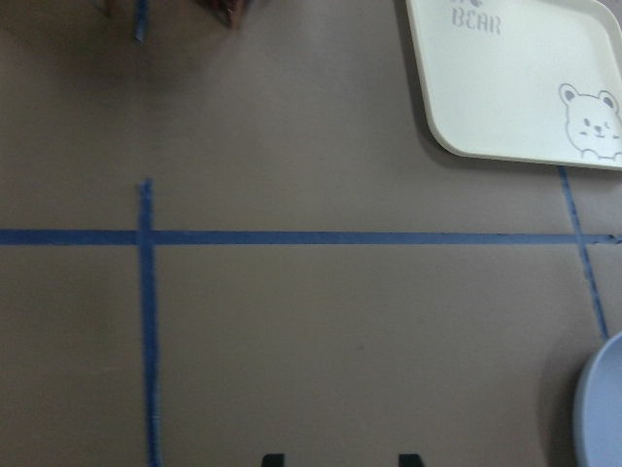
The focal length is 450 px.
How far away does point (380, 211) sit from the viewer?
0.368 metres

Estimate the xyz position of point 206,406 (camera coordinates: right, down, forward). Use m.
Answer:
(-0.066, 0.107, 0.284)

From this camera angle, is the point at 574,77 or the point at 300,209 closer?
the point at 300,209

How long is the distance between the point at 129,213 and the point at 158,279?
4.8 cm

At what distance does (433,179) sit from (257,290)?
7.39 inches

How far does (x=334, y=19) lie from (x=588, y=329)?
364 mm

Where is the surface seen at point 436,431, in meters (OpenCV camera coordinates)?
(0.093, 0.145, 0.335)

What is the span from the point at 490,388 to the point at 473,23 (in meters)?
0.355

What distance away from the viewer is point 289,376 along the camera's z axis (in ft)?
1.006

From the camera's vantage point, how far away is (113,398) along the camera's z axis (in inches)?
10.56

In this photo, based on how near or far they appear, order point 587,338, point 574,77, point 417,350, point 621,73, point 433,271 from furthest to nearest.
point 621,73 → point 574,77 → point 587,338 → point 433,271 → point 417,350

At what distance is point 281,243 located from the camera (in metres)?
0.330

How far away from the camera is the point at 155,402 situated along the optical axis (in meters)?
0.275

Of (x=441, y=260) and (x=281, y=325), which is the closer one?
(x=281, y=325)

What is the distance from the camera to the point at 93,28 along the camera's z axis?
0.322 meters

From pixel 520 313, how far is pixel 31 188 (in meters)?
0.386

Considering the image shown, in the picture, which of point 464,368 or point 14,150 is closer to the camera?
point 14,150

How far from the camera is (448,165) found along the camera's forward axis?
0.406 meters

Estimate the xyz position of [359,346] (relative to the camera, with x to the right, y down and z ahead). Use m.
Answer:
(0.035, 0.081, 0.330)

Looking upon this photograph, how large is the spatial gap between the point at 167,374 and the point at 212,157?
0.499 feet

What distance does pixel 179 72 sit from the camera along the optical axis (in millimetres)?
337

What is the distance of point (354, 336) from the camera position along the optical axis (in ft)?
1.087

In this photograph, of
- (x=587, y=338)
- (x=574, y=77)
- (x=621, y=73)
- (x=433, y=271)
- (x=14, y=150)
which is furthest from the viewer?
(x=621, y=73)
